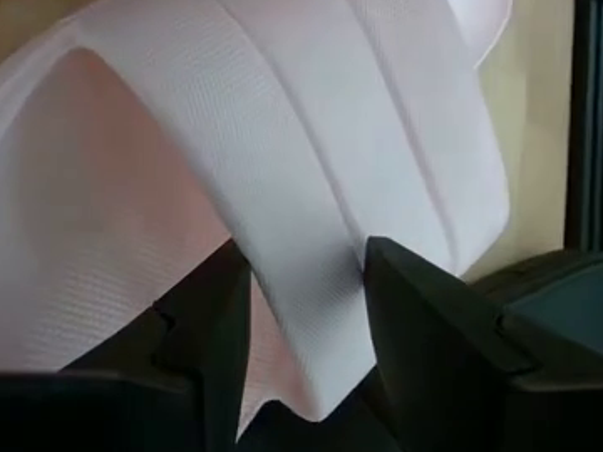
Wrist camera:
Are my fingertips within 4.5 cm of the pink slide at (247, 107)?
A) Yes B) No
A) Yes
